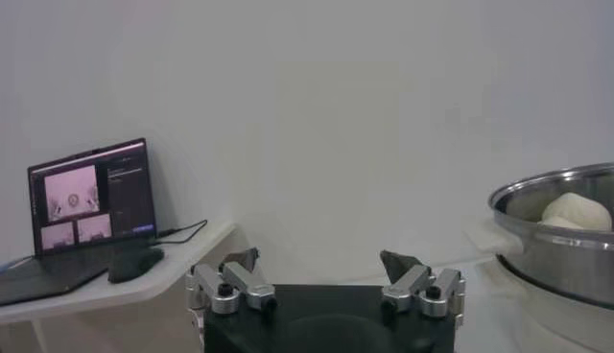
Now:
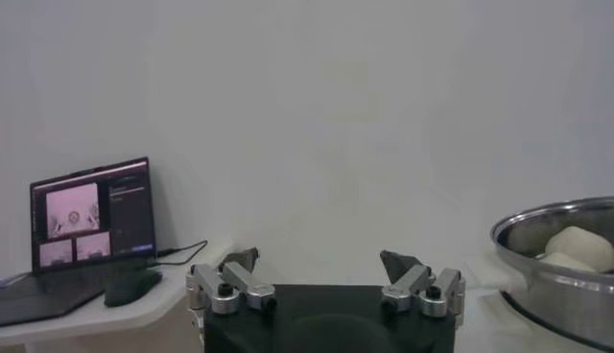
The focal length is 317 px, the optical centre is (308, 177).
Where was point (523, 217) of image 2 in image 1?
[521, 185]
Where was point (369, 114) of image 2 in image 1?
[367, 89]
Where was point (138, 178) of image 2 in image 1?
[136, 159]
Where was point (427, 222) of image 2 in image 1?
[425, 196]
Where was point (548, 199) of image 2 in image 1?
[545, 170]
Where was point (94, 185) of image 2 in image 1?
[92, 167]
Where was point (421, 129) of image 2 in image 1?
[419, 102]
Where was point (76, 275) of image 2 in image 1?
[79, 256]
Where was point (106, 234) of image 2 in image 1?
[107, 216]
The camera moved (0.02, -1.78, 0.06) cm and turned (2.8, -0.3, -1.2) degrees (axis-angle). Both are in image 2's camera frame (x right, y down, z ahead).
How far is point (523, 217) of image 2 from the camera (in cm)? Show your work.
Match in image 1: (521, 185)
Lens distortion: small
With the camera's turn undone = (521, 185) rotated by (-2.8, 0.3, 1.2) degrees = (524, 205)
Disparity in y = 205 - 217 = -12 px
Pixels from centre = 205 - 177 = 28 px
Depth = (focal length · move down - pixels from centre · move ahead) / disparity = (317 · (-1.78) - 28 · 0.06) / (-12) = (-564.26 - 1.68) / (-12) = -565.94 / (-12) = 47.2 cm
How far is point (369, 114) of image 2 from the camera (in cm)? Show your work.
Match in image 1: (367, 89)
Lens distortion: small
With the camera's turn undone = (367, 89) rotated by (-2.8, 0.3, 1.2) degrees = (370, 107)
Disparity in y = 107 - 114 = -7 px, too small to triangulate
Depth ≈ 72.0 cm
